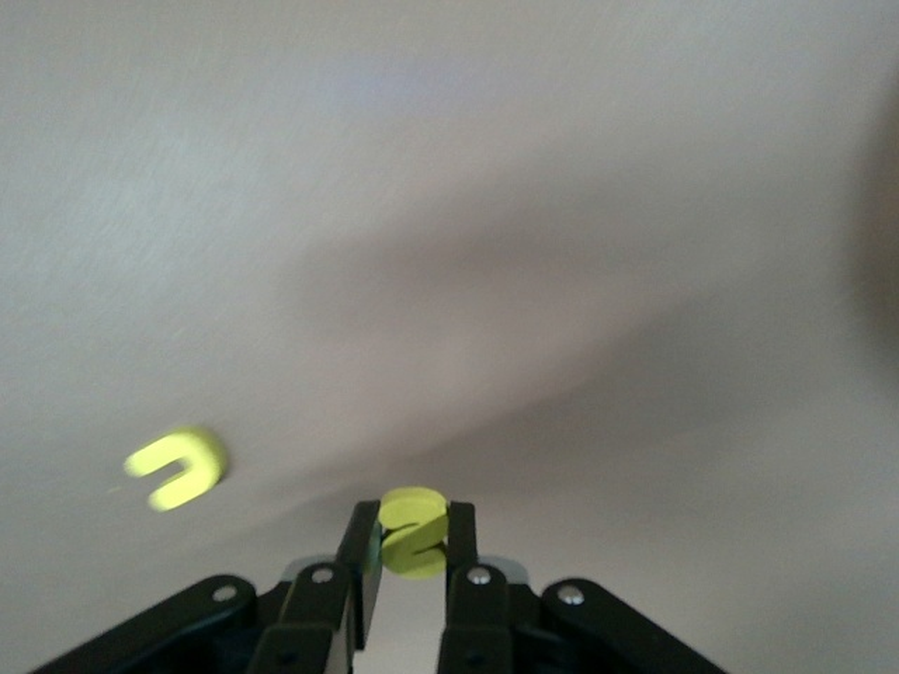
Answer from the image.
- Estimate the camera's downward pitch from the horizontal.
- 77 deg.
